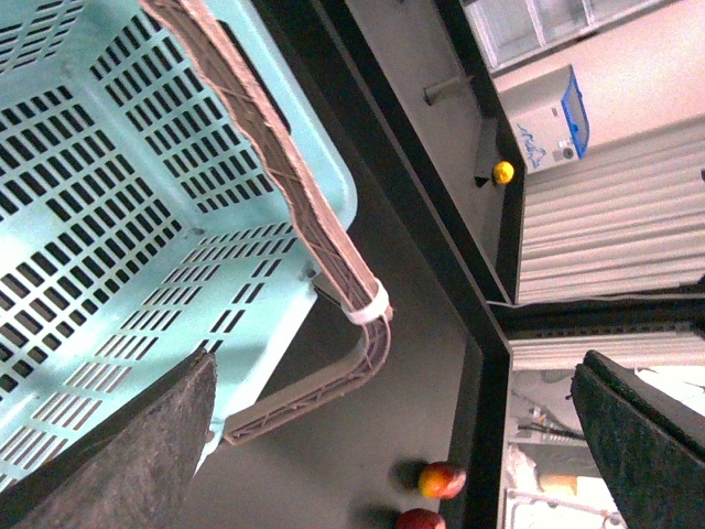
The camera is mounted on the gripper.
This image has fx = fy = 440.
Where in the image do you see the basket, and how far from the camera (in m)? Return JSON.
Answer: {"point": [331, 182], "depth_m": 0.404}
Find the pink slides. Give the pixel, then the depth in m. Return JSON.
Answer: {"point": null, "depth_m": null}
